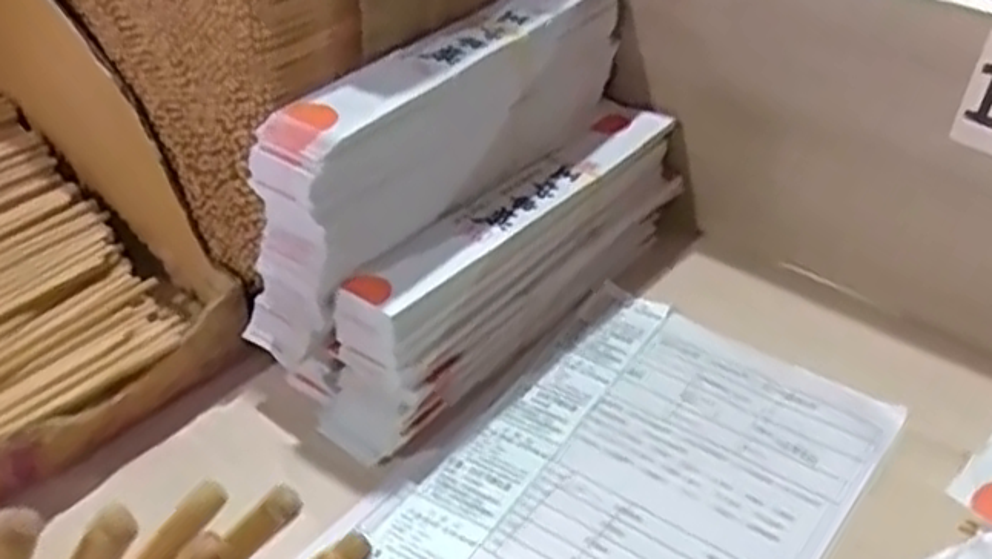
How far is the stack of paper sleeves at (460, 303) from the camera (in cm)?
64.1
